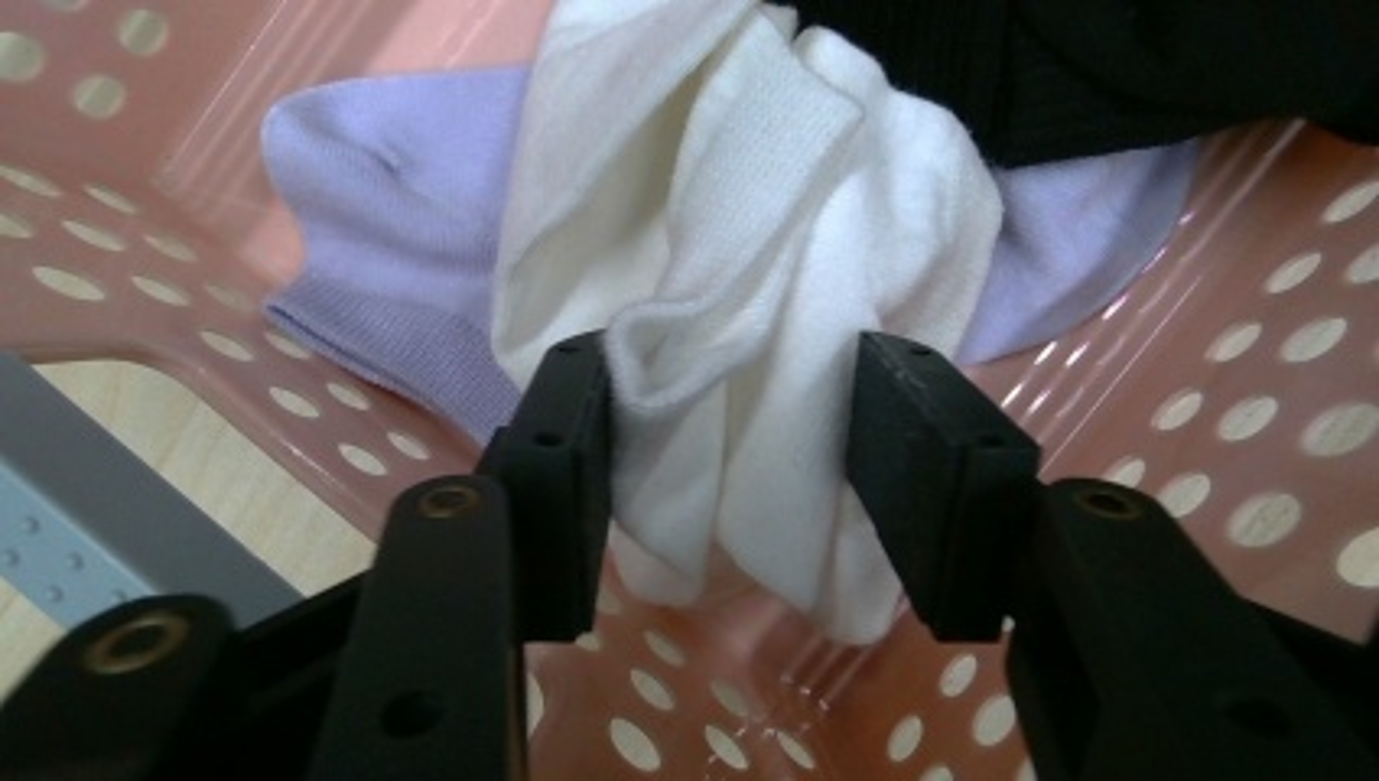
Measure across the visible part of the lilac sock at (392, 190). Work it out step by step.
Physical span ≈ 6.6 cm
Edges: (386, 385), (396, 76)
Apparent span = √((396 - 386)² + (385 - 76)²) = 309 px
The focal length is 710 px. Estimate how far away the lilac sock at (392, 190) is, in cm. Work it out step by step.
Distance from the camera = focal length × physical span / apparent span = 710 × 6.6 / 309 = 15.2 cm
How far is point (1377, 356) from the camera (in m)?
0.095
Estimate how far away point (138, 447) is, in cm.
16.5
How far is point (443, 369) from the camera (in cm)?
14.3
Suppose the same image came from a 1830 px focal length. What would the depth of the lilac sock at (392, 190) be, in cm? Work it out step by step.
Distance from the camera = focal length × physical span / apparent span = 1830 × 6.6 / 309 = 39.1 cm
